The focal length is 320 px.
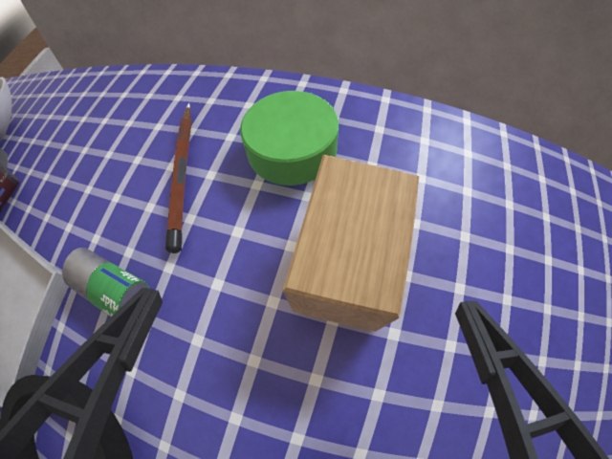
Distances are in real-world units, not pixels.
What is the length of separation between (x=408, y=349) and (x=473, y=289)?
0.050 m

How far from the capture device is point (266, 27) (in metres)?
0.523

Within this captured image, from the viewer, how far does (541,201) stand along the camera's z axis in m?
0.174

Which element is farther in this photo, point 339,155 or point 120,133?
point 120,133

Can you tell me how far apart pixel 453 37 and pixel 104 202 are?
554 millimetres

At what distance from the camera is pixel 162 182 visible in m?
0.190

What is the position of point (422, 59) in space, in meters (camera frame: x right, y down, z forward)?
(0.213, -0.311, 0.495)

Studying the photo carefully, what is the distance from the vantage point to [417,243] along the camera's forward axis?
166mm

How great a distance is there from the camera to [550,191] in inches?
6.96

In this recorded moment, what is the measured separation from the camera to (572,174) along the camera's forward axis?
0.182 meters

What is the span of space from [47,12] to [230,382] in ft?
3.375

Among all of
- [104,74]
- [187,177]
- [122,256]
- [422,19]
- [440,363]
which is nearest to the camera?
[440,363]

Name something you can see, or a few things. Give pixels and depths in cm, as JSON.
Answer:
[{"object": "cylinder", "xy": [289, 136], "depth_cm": 16.7}, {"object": "pencil", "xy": [178, 185], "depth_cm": 17.7}, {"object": "block", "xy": [354, 245], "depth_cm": 11.4}, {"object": "battery", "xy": [99, 280], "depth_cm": 13.6}]

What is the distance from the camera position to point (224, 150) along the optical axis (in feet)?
0.647

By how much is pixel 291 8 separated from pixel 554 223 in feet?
1.753

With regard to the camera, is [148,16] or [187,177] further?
[148,16]

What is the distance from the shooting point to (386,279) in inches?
4.24

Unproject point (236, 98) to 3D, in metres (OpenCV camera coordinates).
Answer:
(-0.052, -0.098, 0.218)
